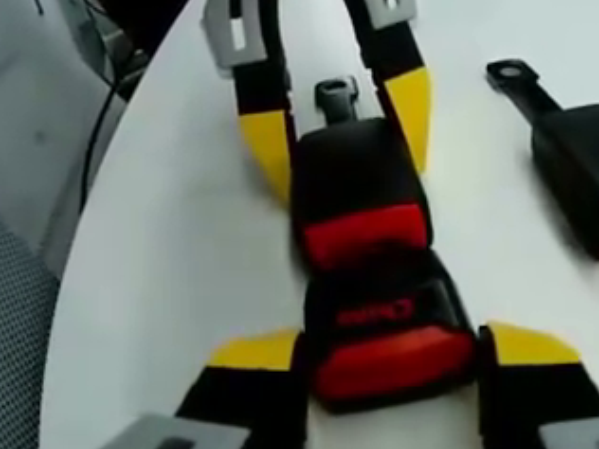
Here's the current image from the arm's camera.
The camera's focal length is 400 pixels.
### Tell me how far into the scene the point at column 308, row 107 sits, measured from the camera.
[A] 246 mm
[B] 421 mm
A

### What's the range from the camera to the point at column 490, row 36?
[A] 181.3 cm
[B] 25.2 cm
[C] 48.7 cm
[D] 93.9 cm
B

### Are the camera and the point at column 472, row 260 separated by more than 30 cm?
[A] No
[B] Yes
A

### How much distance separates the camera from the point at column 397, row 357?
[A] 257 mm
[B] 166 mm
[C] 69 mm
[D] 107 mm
D

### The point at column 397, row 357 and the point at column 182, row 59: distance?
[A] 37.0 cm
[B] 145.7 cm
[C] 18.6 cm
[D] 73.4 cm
A

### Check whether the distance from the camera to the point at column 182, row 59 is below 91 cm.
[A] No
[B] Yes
B

